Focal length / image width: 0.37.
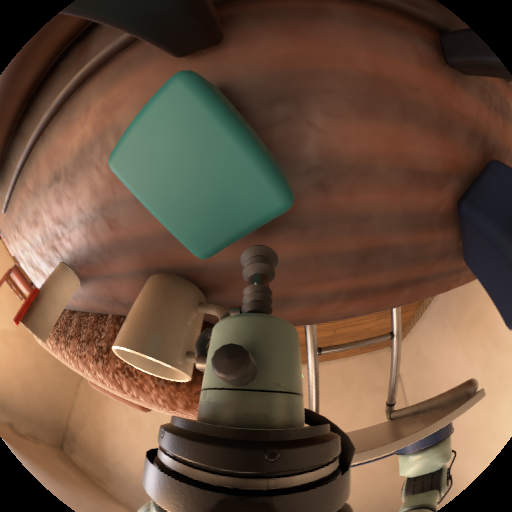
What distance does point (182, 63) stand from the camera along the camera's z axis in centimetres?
7.1

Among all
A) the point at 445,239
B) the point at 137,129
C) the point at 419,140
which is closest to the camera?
the point at 137,129

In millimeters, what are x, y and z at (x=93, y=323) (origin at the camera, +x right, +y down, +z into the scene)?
(-329, 136, 264)

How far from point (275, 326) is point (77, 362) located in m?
0.436

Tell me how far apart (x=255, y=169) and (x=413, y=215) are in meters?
0.158

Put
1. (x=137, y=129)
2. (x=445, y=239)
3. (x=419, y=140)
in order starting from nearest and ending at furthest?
(x=137, y=129)
(x=419, y=140)
(x=445, y=239)

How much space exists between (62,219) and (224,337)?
0.858ft

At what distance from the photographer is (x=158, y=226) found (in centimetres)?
15.4

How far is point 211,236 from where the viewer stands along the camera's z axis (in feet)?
0.325

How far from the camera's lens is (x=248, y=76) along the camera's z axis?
80 mm

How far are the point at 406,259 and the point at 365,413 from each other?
103.22 inches

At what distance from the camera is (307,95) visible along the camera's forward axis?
0.086 metres

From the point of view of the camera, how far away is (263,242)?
0.161 meters

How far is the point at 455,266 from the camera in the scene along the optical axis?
16.6 cm

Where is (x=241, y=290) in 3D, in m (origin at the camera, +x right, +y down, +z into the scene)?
(-0.016, 0.037, 0.201)

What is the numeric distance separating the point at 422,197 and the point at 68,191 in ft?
1.175

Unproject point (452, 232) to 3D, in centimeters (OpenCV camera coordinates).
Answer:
(23.2, -2.8, 13.4)

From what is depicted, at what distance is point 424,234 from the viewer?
0.142m

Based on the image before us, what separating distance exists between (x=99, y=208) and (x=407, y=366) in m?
2.888

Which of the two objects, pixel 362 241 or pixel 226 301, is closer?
pixel 362 241

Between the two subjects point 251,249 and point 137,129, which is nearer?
point 137,129

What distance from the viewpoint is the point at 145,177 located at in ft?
0.255

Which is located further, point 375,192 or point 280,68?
point 375,192
